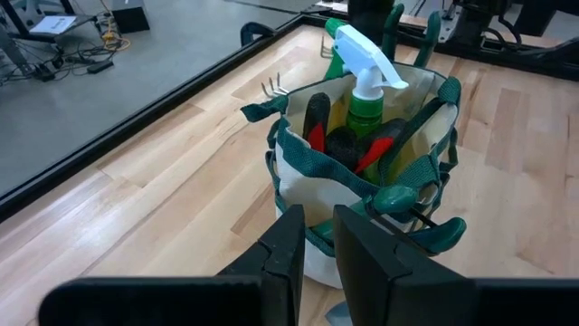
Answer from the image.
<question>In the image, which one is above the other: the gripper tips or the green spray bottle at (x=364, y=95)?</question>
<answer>the green spray bottle at (x=364, y=95)</answer>
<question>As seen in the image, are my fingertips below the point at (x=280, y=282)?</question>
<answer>no</answer>
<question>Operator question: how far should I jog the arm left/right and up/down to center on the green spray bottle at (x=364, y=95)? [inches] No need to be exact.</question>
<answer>right 2, up 1</answer>
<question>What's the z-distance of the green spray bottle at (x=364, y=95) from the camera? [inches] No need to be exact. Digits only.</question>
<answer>9</answer>
